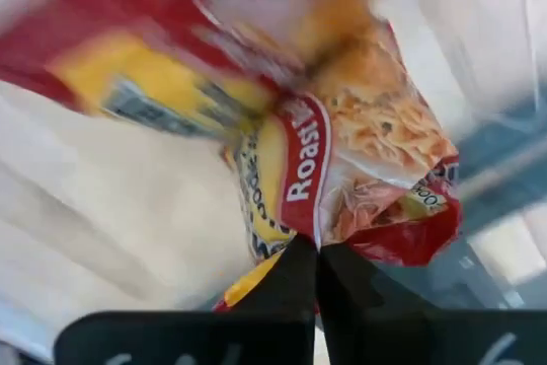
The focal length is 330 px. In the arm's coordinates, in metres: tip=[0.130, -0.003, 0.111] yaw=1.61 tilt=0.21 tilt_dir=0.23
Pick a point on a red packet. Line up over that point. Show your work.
Red packet: pixel (355, 152)
Going straight down, the gripper lands at: (294, 109)
Offset right in the picture ≈ 0.015 m
Offset up in the picture ≈ 0.022 m (measured in the arm's xy plane; from this camera angle, the point appears below the landing spot)
Picture right, in the arm's axes = (cos(yaw), sin(yaw)) = (cos(1.61), sin(1.61)) = (-0.039, 0.999)
Picture up, in the arm's axes = (-sin(yaw), cos(yaw)) = (-0.999, -0.039)
Move = offset right × picture right + offset up × picture up = 0.015 × (-0.039, 0.999) + 0.022 × (-0.999, -0.039) = (-0.023, 0.014) m
Goal = tip + move = (0.130, -0.003) + (-0.023, 0.014) = (0.107, 0.011) m
Distance to move = √((-0.023)² + 0.014²) = 0.027 m
Lined up before the move (within 0.02 m)? 0.027 ≥ 0.02, so no
